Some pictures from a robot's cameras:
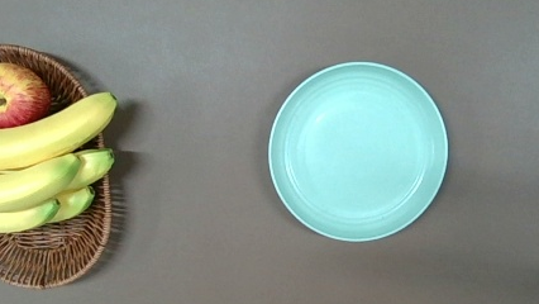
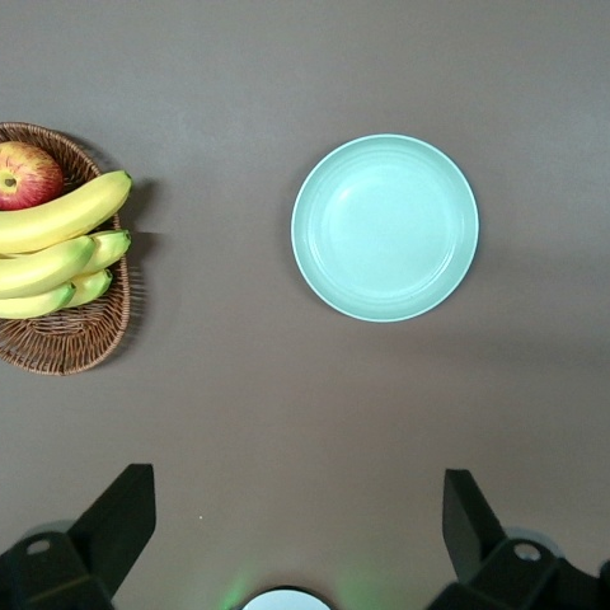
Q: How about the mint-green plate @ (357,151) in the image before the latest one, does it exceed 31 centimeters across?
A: No
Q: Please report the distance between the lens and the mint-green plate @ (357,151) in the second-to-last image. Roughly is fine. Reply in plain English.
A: 57 centimeters from the camera.
